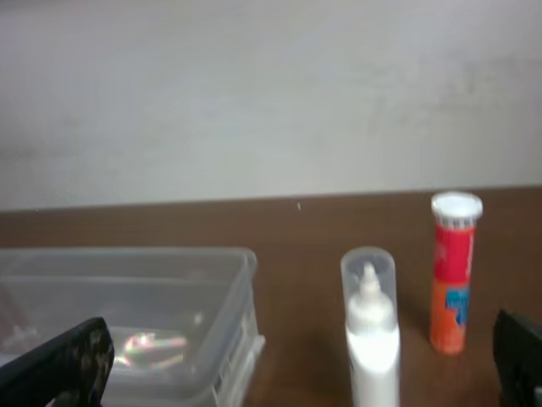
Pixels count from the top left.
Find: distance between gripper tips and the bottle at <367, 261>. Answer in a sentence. The gap between the jaw tips and the bottle at <367, 261> is about 125 mm.
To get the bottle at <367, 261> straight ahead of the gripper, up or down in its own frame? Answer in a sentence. For pointing at the bottle at <367, 261>, the required vertical shift in the gripper's own frame is down.
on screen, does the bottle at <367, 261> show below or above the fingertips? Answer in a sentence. The bottle at <367, 261> appears above the fingertips in the photo.
